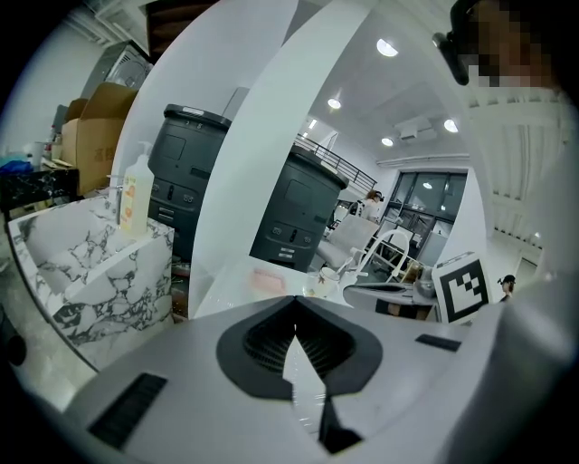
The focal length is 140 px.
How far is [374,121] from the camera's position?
12.976 feet

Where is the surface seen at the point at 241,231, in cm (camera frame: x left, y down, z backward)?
(17.4, 0.4, -45.8)

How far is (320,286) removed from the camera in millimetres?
466

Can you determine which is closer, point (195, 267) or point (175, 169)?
point (195, 267)

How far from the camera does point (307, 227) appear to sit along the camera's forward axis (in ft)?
2.860

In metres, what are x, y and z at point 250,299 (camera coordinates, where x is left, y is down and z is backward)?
(0.113, 0.191, -0.344)

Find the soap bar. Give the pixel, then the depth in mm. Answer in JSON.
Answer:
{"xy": [268, 280], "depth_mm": 442}

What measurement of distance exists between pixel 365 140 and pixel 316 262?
21.637 ft

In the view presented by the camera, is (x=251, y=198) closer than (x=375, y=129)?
Yes

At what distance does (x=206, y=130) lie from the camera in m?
0.572

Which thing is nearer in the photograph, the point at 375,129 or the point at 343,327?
the point at 343,327

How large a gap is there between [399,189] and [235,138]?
7.567 meters

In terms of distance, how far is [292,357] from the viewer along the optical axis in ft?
0.748

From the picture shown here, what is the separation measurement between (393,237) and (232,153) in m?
3.000

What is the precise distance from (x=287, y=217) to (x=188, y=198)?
1.917ft

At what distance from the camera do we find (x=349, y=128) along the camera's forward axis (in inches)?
191.33

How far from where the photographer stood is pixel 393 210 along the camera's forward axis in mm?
5449

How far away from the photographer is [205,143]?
595 mm
